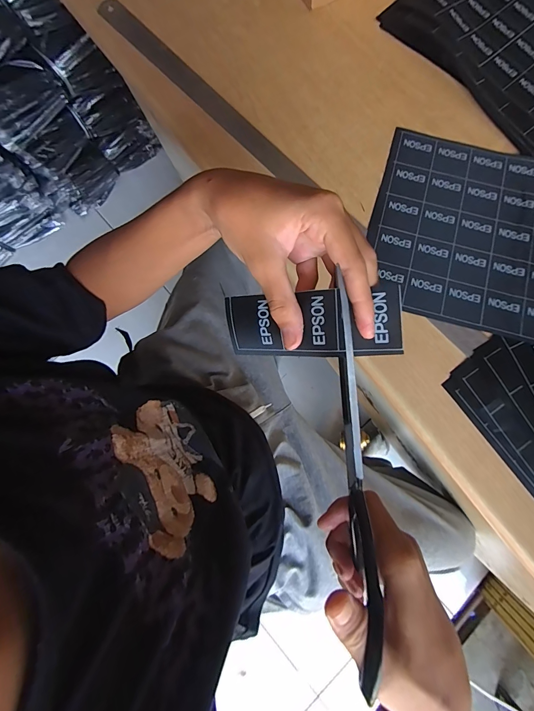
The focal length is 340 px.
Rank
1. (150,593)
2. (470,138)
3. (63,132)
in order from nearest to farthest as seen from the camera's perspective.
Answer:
1. (150,593)
2. (470,138)
3. (63,132)

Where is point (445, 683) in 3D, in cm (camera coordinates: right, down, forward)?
(10.3, 18.2, 20.6)

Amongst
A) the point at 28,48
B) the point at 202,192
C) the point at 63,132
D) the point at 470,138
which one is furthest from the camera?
the point at 63,132

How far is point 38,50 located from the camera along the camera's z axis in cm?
77.2

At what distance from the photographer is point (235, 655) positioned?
1037 millimetres

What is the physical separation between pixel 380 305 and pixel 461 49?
0.389m

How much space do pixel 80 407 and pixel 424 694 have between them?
28.7 cm

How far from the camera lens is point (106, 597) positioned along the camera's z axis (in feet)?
0.690

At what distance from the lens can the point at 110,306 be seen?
342mm

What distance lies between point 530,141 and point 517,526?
1.314ft

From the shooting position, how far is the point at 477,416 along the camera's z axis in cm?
31.4

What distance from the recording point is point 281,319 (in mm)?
215

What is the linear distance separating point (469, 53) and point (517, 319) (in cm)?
32.1

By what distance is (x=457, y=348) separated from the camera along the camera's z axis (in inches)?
12.58

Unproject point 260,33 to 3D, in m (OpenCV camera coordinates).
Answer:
(-0.008, -0.400, 0.377)

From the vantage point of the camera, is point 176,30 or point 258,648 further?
point 258,648

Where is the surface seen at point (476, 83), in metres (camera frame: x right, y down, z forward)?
(0.244, -0.318, 0.333)

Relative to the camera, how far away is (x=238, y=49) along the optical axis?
0.375 meters

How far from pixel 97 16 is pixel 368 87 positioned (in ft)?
1.127

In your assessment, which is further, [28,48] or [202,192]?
[28,48]

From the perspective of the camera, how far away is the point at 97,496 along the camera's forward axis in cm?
24.5

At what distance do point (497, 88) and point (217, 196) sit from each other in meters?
0.385

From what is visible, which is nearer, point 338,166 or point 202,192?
point 202,192
